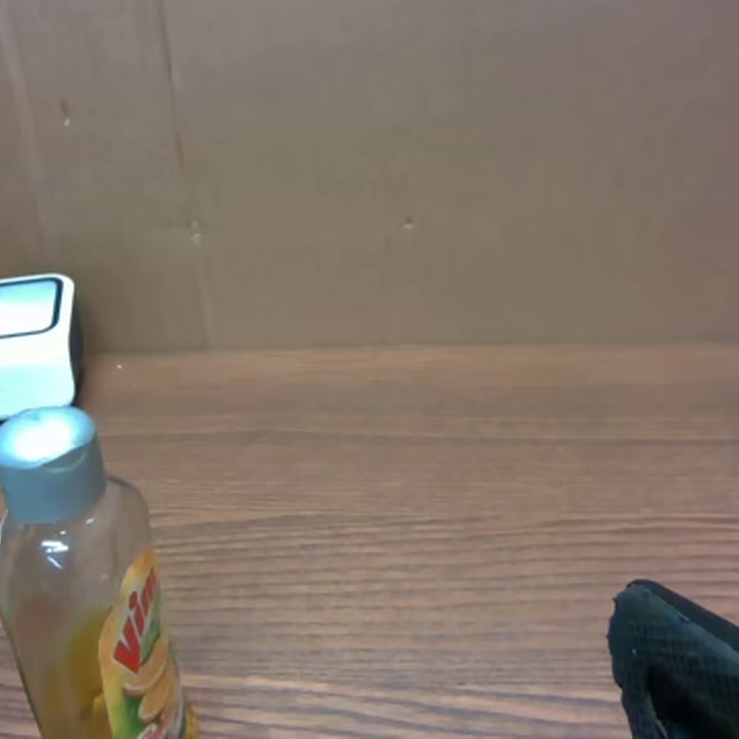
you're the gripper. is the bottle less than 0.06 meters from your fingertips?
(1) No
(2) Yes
(1)

